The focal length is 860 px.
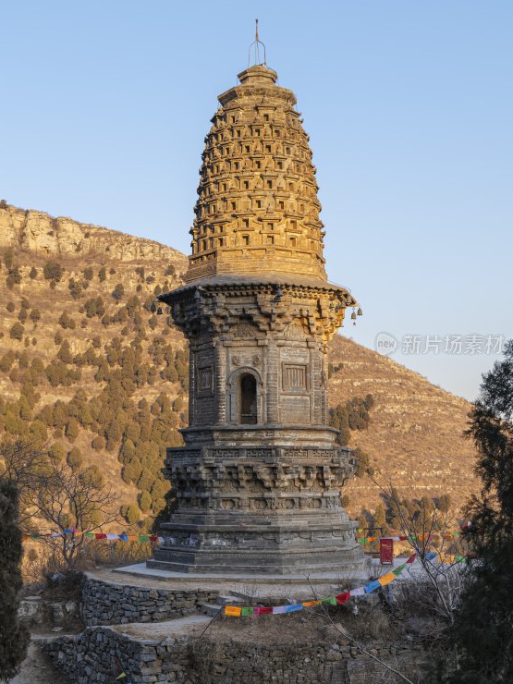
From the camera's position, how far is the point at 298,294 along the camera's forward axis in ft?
83.9

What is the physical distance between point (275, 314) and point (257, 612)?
9203 millimetres

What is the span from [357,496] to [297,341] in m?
44.7

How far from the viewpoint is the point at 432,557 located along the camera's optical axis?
2011 cm

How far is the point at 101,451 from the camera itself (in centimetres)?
7416

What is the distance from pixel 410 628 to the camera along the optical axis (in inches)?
760

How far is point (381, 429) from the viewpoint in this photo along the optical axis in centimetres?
7813

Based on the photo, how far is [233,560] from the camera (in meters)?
23.4

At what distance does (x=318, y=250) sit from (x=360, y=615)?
11.9 m

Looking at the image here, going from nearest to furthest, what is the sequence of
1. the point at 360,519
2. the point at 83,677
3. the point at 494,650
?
the point at 494,650 → the point at 83,677 → the point at 360,519

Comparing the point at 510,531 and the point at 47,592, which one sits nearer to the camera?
the point at 510,531

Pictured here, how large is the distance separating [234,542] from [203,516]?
1312 millimetres

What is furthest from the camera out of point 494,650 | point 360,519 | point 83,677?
point 360,519

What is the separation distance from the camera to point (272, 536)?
23.7 meters

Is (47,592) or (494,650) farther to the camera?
(47,592)

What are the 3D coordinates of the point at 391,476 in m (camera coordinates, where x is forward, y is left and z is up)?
(70.87, -11.10, -11.06)

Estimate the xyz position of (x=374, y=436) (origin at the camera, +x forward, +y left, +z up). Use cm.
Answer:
(7707, -1058, -847)

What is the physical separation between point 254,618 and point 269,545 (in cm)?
451

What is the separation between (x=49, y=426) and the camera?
7443 centimetres

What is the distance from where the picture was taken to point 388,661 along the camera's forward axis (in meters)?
18.1

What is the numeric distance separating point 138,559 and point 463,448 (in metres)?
52.4

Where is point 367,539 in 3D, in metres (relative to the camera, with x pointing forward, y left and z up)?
(31.14, -4.01, -7.13)

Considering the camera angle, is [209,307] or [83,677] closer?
[83,677]
